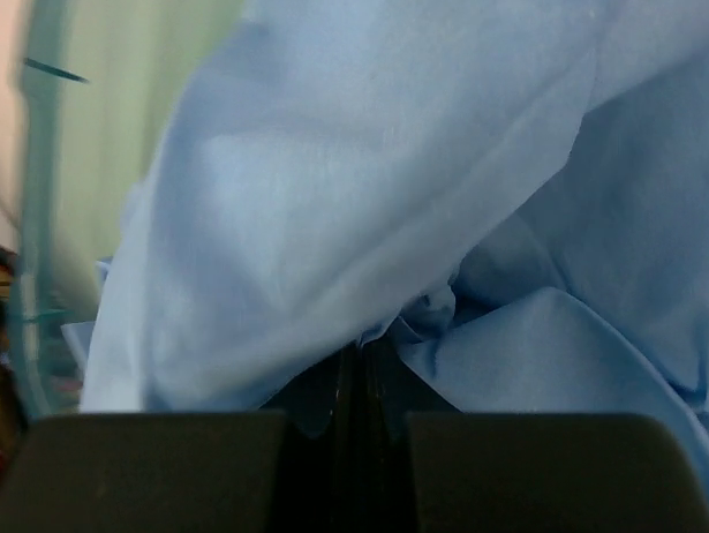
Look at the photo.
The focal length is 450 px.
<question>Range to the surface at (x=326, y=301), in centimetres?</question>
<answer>around 10.4 cm</answer>
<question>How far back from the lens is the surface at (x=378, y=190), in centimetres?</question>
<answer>around 10.4 cm</answer>
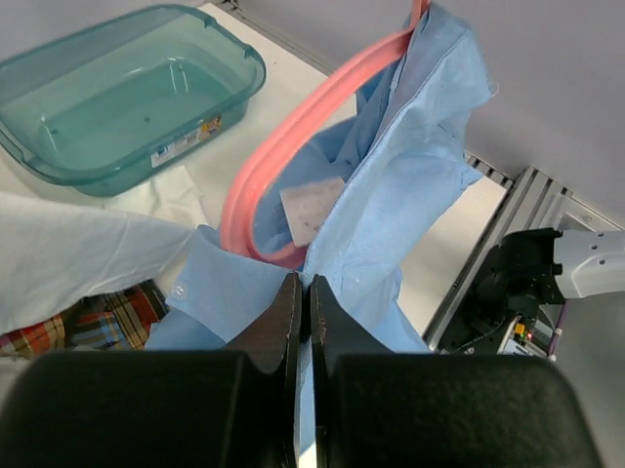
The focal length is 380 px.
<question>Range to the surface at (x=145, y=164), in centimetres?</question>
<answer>around 51.6 cm</answer>
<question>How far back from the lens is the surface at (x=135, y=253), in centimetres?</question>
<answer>around 36.6 cm</answer>
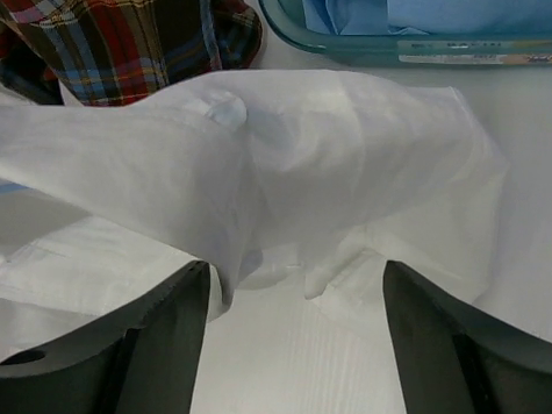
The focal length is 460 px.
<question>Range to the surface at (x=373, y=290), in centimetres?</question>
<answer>around 38.6 cm</answer>
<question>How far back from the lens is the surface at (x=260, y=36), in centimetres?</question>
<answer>around 45.2 cm</answer>
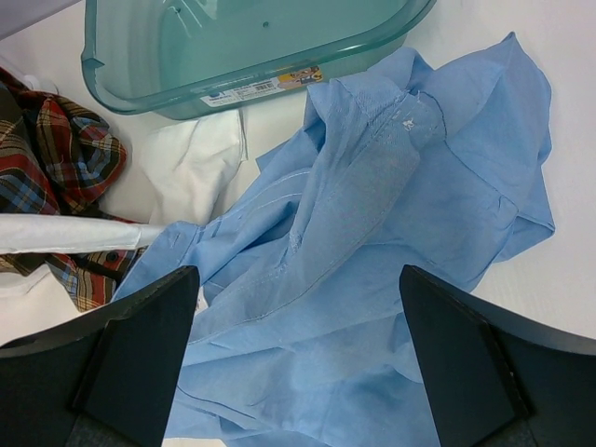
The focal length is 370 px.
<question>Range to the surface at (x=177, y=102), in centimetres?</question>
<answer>around 36.4 cm</answer>
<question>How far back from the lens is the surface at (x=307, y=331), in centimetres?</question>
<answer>around 25.2 cm</answer>
